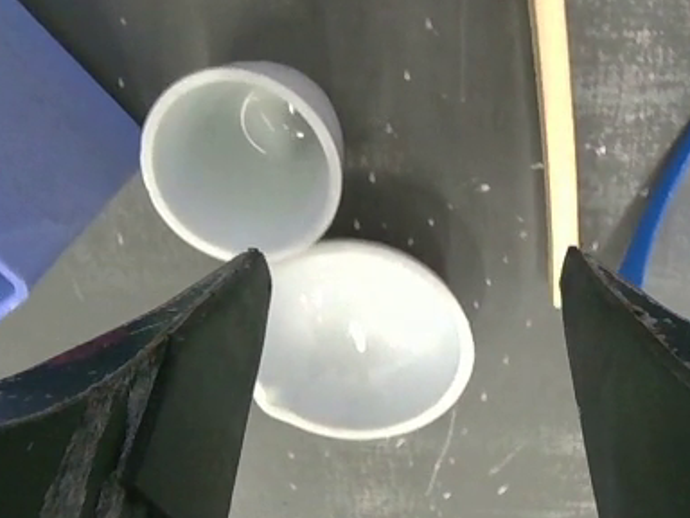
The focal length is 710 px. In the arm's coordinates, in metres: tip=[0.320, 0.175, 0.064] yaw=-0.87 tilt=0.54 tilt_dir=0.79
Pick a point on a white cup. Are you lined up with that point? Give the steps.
White cup: pixel (241, 159)
Spot straight below the gripper: (426, 188)
Gap right in the picture ≈ -0.046 m
Gap up in the picture ≈ 0.012 m
Picture right, in the arm's axes = (cos(yaw), sin(yaw)) = (cos(-0.87), sin(-0.87)) = (0.645, -0.764)
Picture up, in the arm's axes = (-sin(yaw), cos(yaw)) = (0.764, 0.645)
Move = gap right × picture right + gap up × picture up = -0.046 × (0.645, -0.764) + 0.012 × (0.764, 0.645) = (-0.021, 0.043) m
Goal = tip + move = (0.320, 0.175) + (-0.021, 0.043) = (0.299, 0.218) m
Distance to move = √((-0.021)² + 0.043²) = 0.048 m
Lined up (within 0.02 m)? 0.048 ≥ 0.02, so no
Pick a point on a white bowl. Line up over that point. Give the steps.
White bowl: pixel (362, 339)
Spot straight below the gripper: (426, 188)
Gap right in the picture ≈ -0.017 m
Gap up in the picture ≈ -0.042 m
Picture right, in the arm's axes = (cos(yaw), sin(yaw)) = (cos(-0.87), sin(-0.87)) = (0.645, -0.764)
Picture up, in the arm's axes = (-sin(yaw), cos(yaw)) = (0.764, 0.645)
Move = gap right × picture right + gap up × picture up = -0.017 × (0.645, -0.764) + (-0.042) × (0.764, 0.645) = (-0.043, -0.014) m
Goal = tip + move = (0.320, 0.175) + (-0.043, -0.014) = (0.277, 0.161) m
Distance to move = √((-0.043)² + (-0.014)²) = 0.045 m
Lined up before moving (within 0.02 m)? 0.045 ≥ 0.02, so no
